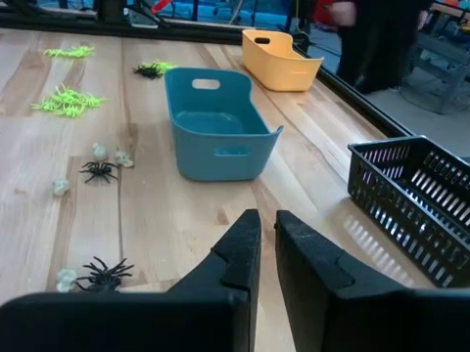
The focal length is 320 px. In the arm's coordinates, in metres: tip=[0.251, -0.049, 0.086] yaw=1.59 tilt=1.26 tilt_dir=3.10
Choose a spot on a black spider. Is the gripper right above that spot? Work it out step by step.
Black spider: pixel (101, 169)
Going straight down, the gripper lands: below the image
Error right in the image ≈ -0.141 m
Error up in the image ≈ 0.200 m
Image right, in the arm's axes = (cos(yaw), sin(yaw)) = (cos(1.59), sin(1.59)) = (-0.019, 1.000)
Image up, in the arm's axes = (-sin(yaw), cos(yaw)) = (-1.000, -0.019)
Move = error right * image right + error up * image up = -0.141 * (-0.019, 1.000) + 0.200 * (-1.000, -0.019) = (-0.197, -0.145) m
New position = tip + move = (0.251, -0.049) + (-0.197, -0.145) = (0.054, -0.194) m
Distance to move = sqrt((-0.197)^2 + (-0.145)^2) = 0.245 m
Lined up (within 0.02 m)? 0.245 >= 0.02, so no
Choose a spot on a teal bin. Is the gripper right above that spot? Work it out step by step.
Teal bin: pixel (224, 141)
Going straight down, the gripper lands: below the image
Error right in the image ≈ -0.014 m
Error up in the image ≈ 0.184 m
Image right, in the arm's axes = (cos(yaw), sin(yaw)) = (cos(1.59), sin(1.59)) = (-0.019, 1.000)
Image up, in the arm's axes = (-sin(yaw), cos(yaw)) = (-1.000, -0.019)
Move = error right * image right + error up * image up = -0.014 * (-0.019, 1.000) + 0.184 * (-1.000, -0.019) = (-0.184, -0.017) m
New position = tip + move = (0.251, -0.049) + (-0.184, -0.017) = (0.067, -0.066) m
Distance to move = sqrt((-0.184)^2 + (-0.017)^2) = 0.185 m
Lined up (within 0.02 m)? 0.185 >= 0.02, so no
